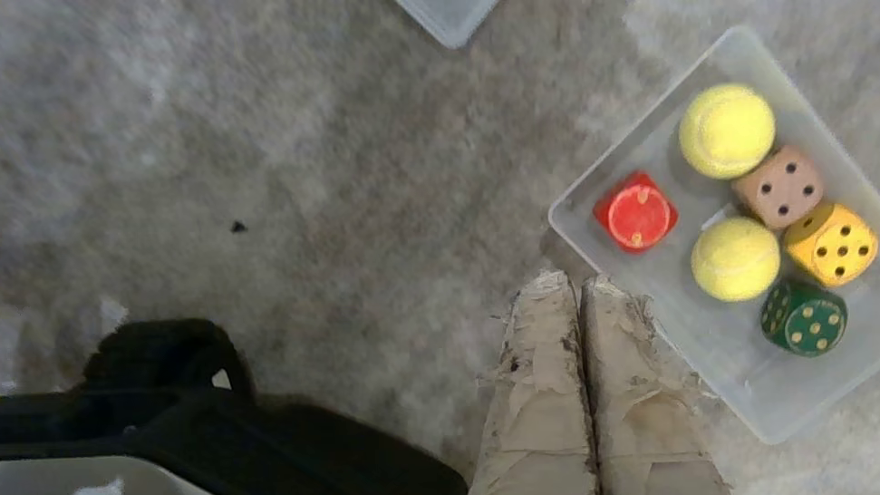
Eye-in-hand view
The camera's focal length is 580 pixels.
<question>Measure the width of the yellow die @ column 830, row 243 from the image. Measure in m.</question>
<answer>0.052</answer>
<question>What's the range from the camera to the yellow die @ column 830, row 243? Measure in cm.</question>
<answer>42.9</answer>
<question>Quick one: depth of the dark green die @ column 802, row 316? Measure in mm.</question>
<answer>450</answer>
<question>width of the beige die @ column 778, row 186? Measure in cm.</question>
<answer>5.1</answer>
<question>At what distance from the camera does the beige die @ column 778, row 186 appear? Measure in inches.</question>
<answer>16.4</answer>
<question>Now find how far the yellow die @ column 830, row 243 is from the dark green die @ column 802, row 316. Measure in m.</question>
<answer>0.059</answer>
